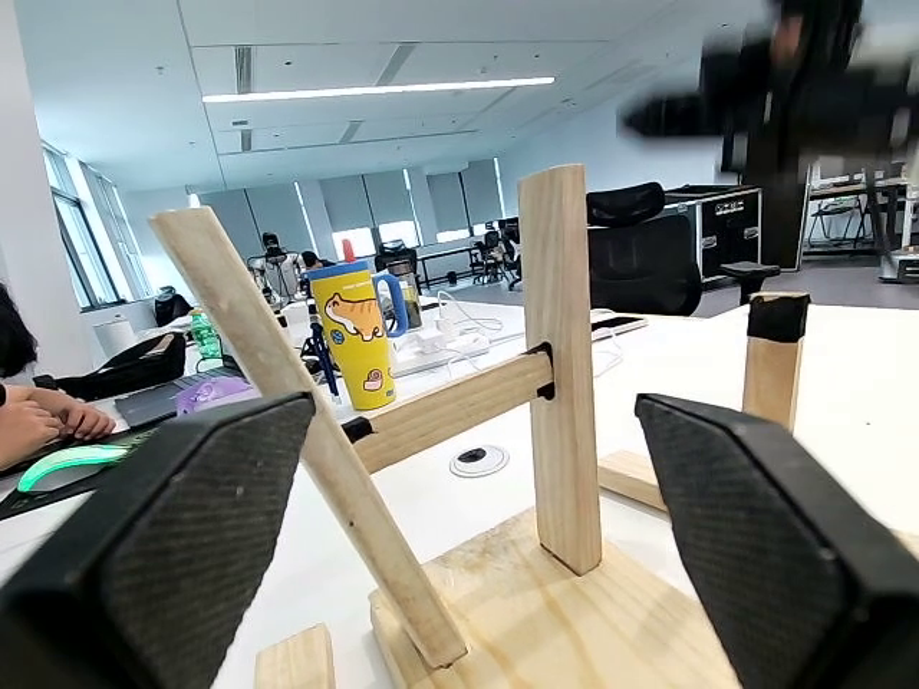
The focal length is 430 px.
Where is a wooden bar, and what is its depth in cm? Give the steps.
Location: (553, 194)
Endpoints: (551, 169), (568, 568)
Size in pixels = sqrt((568 - 551)^2 + (568 - 169)^2) = 399 px
True size ≈ 21.0 cm
Depth = focal length * true size / size in pixels = 430 * 21.0 / 399 = 22.6 cm
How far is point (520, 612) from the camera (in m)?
0.22
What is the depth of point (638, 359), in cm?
60.2
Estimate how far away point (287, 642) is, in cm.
23.2
